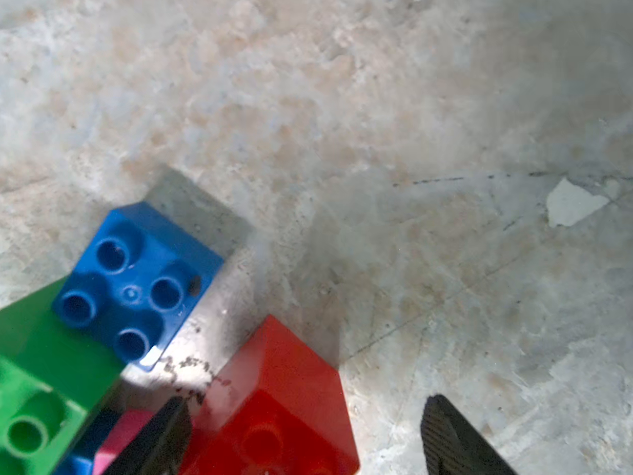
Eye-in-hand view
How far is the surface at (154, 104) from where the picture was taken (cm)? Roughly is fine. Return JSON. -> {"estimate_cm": 10}
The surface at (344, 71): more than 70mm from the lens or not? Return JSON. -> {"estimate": true}
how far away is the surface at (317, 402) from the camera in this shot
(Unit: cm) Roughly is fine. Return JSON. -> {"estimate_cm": 9}
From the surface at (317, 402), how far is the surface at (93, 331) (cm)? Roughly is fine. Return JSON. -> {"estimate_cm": 6}
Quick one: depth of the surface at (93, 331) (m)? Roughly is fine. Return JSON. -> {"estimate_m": 0.09}
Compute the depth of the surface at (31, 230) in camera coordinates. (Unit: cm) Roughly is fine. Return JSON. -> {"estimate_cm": 10}
